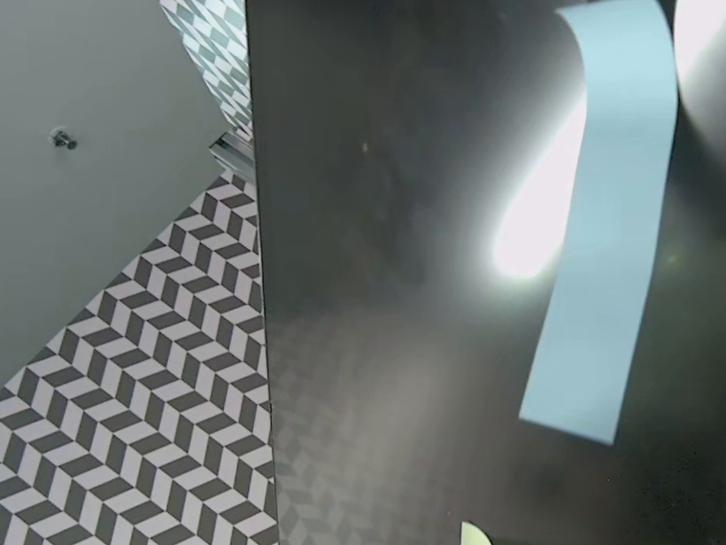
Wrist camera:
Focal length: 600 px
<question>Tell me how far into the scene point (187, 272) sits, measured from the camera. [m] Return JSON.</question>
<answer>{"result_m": 0.985}</answer>
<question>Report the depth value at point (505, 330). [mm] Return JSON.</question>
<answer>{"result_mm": 151}</answer>
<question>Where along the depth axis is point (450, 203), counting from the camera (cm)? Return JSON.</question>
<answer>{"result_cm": 14.7}</answer>
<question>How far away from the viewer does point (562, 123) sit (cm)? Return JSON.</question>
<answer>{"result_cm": 11.0}</answer>
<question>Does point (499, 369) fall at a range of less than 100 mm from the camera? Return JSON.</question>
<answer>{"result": false}</answer>
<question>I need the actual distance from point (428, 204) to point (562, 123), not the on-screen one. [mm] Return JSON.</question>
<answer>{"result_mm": 50}</answer>
